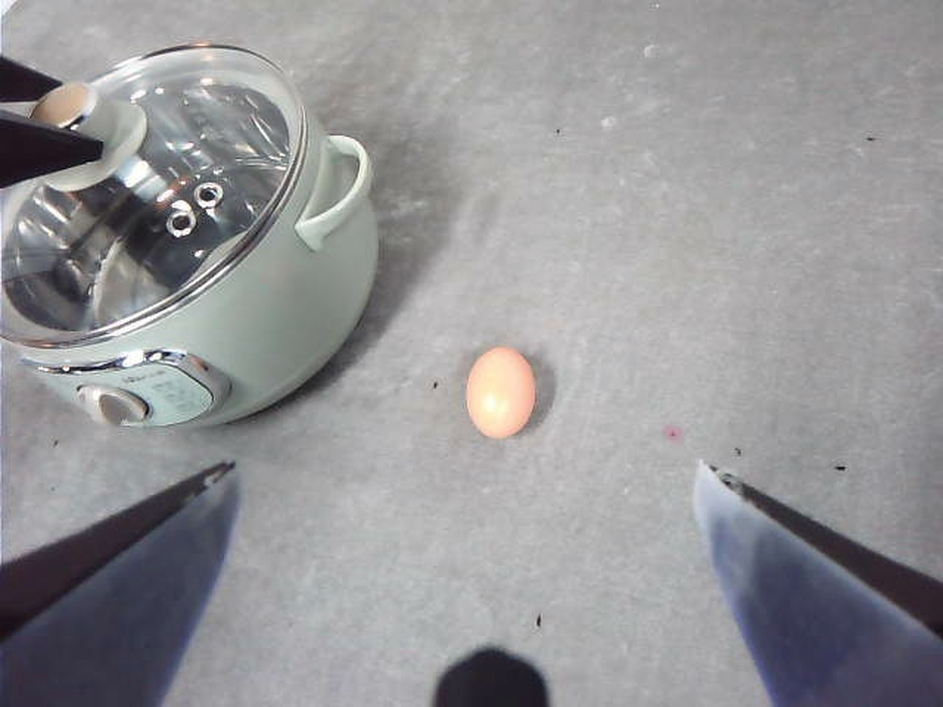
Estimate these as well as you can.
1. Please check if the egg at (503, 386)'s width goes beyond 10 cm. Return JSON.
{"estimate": false}
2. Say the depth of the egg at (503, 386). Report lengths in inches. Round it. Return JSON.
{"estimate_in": 16}
